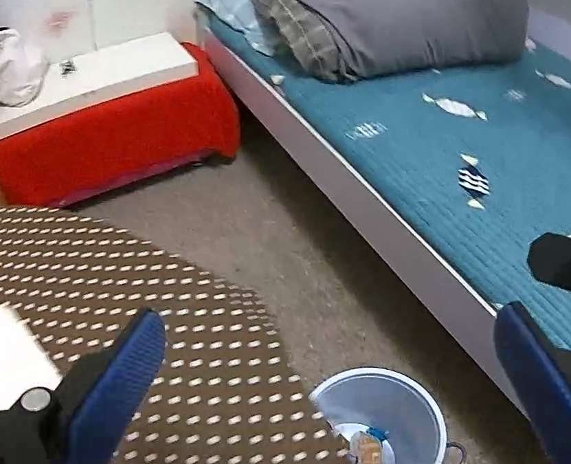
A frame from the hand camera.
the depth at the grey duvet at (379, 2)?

0.93 metres

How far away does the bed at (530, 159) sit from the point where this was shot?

0.85 metres

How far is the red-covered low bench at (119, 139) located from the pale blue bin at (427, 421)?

1.06 metres

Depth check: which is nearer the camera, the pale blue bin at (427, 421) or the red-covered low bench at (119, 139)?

the pale blue bin

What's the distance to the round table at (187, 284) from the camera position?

0.28 metres

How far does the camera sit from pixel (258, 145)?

1.53 metres

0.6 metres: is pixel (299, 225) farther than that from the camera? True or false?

true

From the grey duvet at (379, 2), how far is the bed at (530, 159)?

0.54 metres

